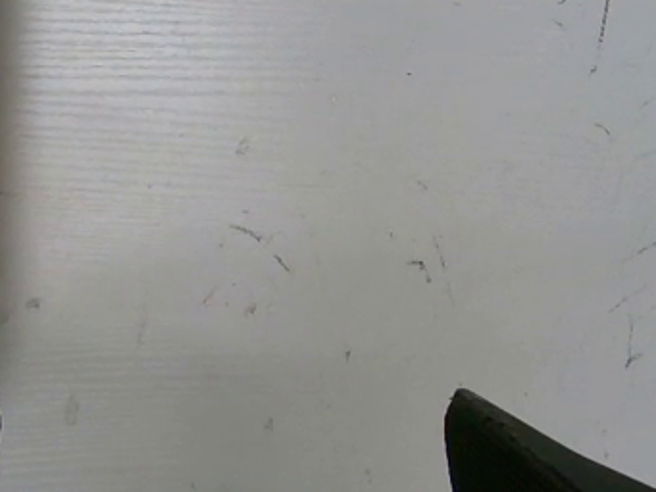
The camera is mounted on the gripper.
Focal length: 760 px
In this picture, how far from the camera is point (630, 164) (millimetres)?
Maybe 399 mm.

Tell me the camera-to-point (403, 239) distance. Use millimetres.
The camera is 370 mm from point (403, 239).

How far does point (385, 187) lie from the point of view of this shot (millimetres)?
It's about 368 mm away.

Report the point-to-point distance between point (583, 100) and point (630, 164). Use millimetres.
About 40 mm.

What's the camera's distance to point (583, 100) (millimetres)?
Somewhere near 394 mm.

